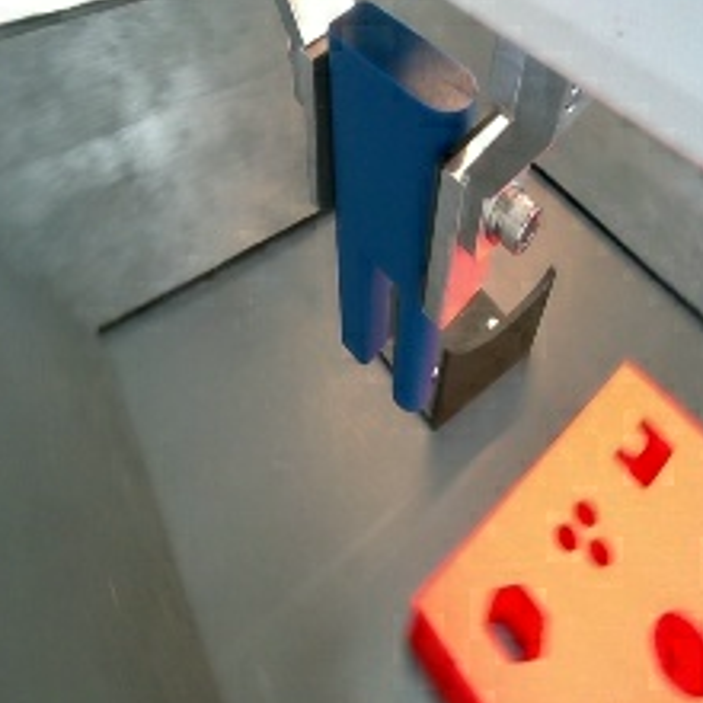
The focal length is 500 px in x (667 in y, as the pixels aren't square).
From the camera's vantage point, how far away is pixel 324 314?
1.558 feet

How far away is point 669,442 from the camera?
35.5 cm

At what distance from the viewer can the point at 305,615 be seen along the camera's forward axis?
339 millimetres

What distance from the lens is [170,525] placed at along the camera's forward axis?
0.37 metres

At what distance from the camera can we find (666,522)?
0.32 metres

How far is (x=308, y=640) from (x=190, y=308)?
25.6 cm

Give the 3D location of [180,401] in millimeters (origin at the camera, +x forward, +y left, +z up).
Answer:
(421, 143, -31)

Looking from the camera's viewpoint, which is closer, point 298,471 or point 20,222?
point 298,471

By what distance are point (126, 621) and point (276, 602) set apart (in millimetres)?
95

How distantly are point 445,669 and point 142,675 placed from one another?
171 mm

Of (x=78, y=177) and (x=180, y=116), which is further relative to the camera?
(x=180, y=116)

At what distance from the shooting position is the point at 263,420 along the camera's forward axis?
16.30 inches

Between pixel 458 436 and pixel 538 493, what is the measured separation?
3.55 inches

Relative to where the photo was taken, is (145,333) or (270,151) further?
(270,151)

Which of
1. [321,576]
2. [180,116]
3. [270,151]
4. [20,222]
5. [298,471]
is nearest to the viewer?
[321,576]

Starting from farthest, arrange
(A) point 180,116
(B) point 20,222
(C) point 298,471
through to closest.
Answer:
(A) point 180,116, (B) point 20,222, (C) point 298,471

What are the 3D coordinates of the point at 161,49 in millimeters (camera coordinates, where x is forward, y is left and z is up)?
(469, 180, 215)

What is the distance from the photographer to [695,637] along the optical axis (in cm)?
29.4

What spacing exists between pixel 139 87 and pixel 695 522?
519 millimetres

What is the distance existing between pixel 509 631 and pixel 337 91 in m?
0.29

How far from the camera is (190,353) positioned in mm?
447

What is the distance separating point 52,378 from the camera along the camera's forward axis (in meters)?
0.37

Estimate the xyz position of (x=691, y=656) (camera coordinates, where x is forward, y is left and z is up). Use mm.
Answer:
(297, -203, -137)
